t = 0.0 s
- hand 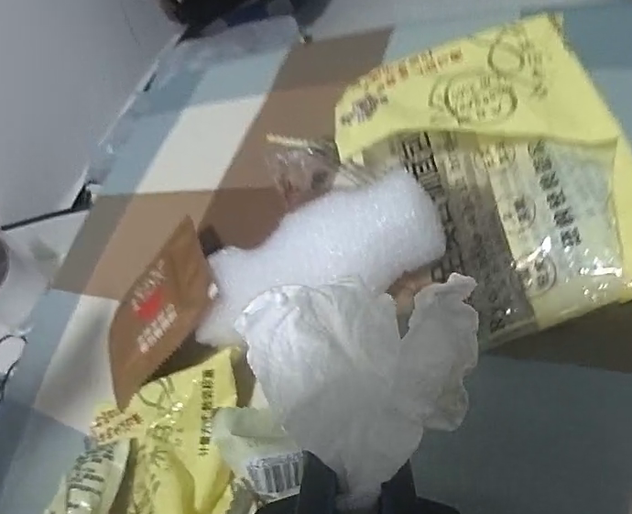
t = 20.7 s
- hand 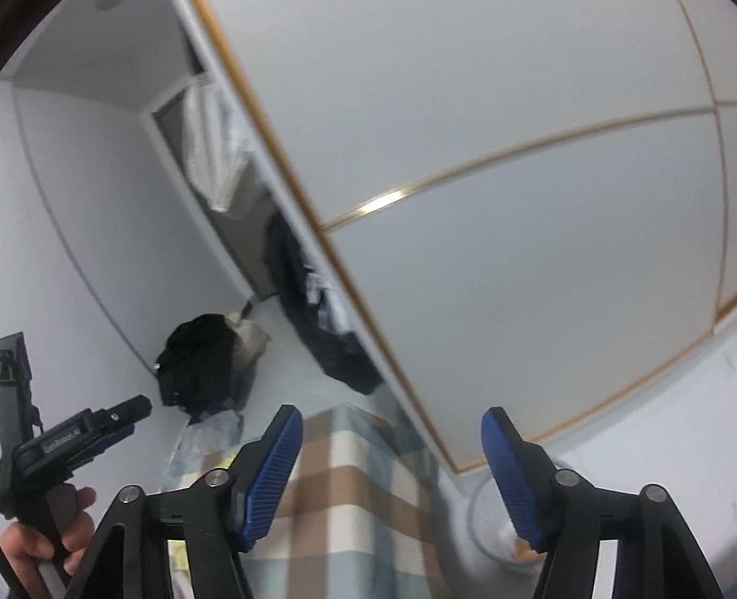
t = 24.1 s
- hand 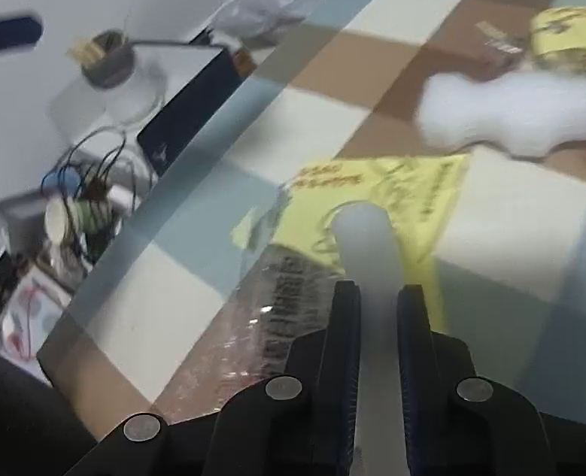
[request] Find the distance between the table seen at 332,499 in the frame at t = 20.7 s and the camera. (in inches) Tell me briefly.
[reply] 14.1 in, roughly.
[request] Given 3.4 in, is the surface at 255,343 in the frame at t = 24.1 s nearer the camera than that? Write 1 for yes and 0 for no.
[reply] 0
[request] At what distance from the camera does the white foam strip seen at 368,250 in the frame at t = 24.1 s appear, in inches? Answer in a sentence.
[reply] The camera is 5.4 in from the white foam strip seen at 368,250 in the frame at t = 24.1 s.
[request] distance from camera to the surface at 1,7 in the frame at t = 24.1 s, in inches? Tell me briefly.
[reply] About 26.7 in.
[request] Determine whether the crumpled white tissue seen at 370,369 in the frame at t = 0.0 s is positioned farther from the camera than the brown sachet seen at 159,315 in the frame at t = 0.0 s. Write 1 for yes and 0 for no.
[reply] 0
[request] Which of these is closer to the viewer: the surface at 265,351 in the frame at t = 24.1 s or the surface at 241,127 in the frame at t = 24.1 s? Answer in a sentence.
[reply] It's the surface at 265,351 in the frame at t = 24.1 s.
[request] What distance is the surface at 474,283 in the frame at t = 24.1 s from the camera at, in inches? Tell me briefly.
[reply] About 6.8 in.
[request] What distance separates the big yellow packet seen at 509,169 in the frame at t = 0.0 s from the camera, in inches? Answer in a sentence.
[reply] I'd estimate 6.6 in.
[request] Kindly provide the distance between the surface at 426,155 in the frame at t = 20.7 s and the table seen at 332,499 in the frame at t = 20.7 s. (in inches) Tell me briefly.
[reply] Straight line: 16.9 in.
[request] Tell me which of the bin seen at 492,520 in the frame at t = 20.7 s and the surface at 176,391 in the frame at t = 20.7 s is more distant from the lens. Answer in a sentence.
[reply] The surface at 176,391 in the frame at t = 20.7 s is farther.
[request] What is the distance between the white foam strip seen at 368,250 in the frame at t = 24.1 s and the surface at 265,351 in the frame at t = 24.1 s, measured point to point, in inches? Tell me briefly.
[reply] About 3.0 in.
